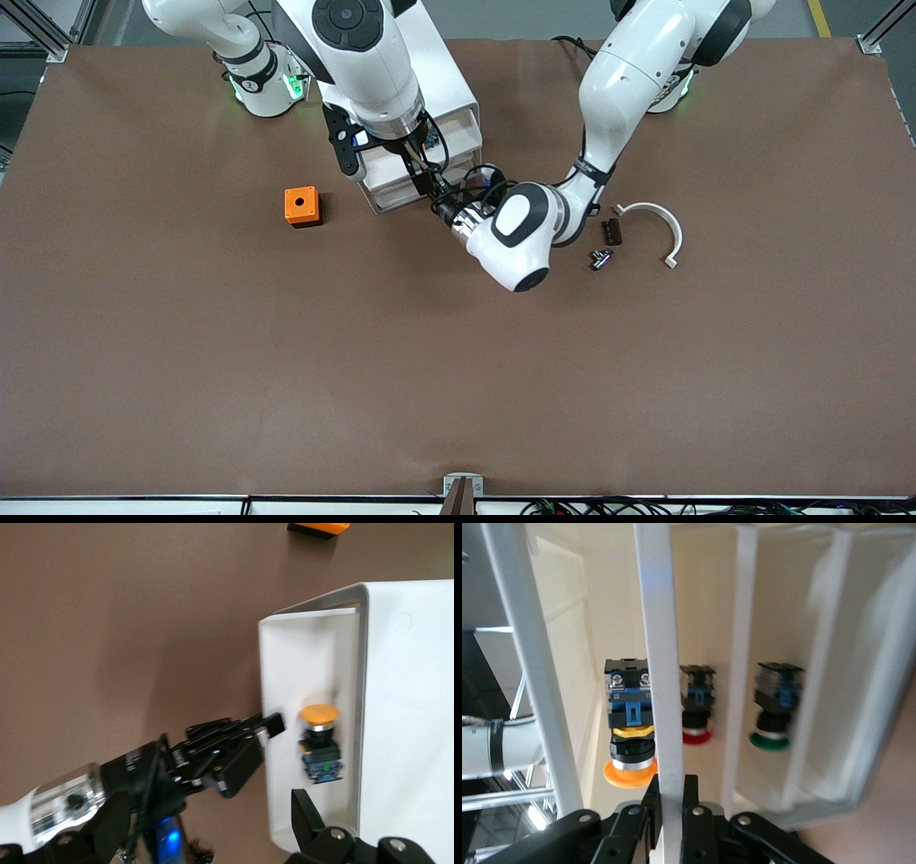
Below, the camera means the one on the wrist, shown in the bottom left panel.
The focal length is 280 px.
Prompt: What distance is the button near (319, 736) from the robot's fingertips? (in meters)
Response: Distance is 0.165 m.

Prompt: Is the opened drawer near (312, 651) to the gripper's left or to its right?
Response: Confirmed: right.

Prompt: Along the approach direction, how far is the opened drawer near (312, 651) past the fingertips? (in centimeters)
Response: Around 12.4 cm forward.

